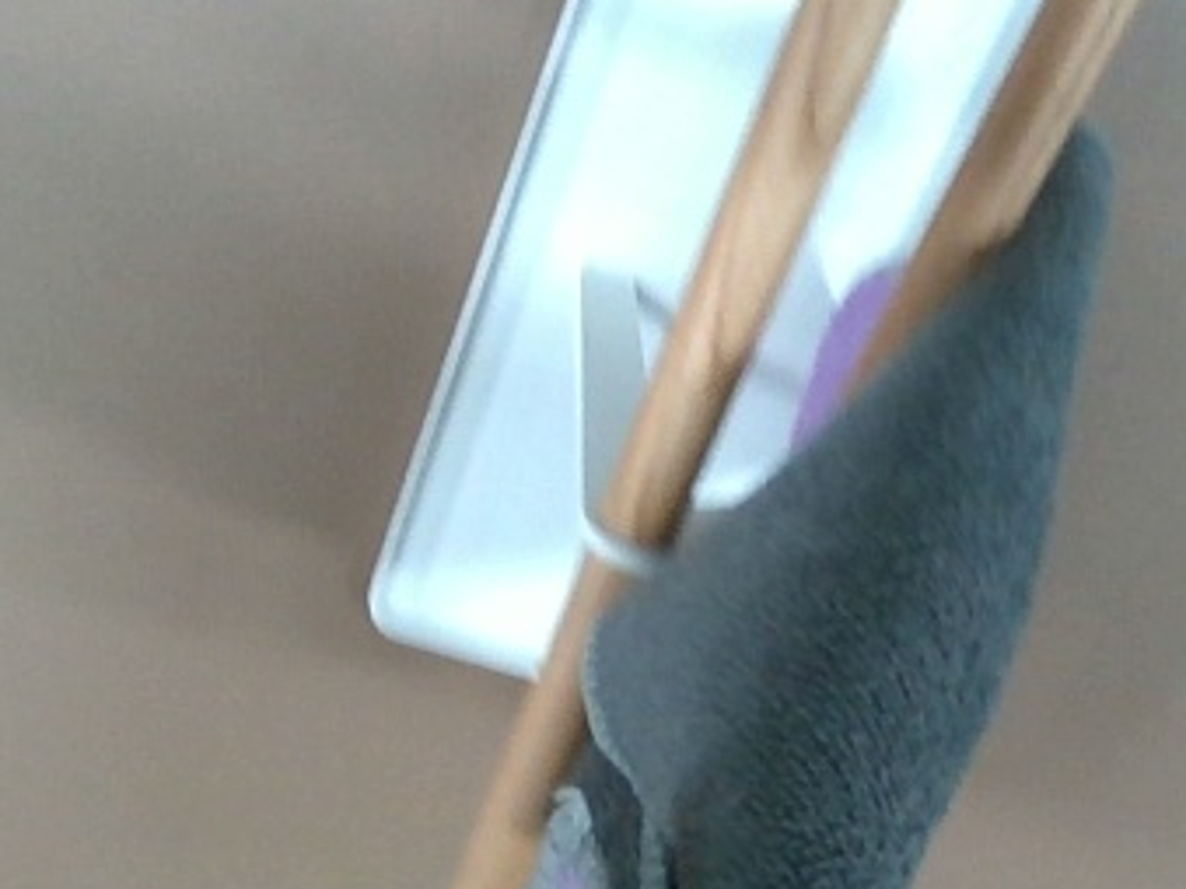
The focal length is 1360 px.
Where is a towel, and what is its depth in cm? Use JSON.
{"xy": [792, 691], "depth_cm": 18.4}
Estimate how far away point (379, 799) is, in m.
0.441
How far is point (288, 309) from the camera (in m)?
0.355
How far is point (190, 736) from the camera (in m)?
0.425
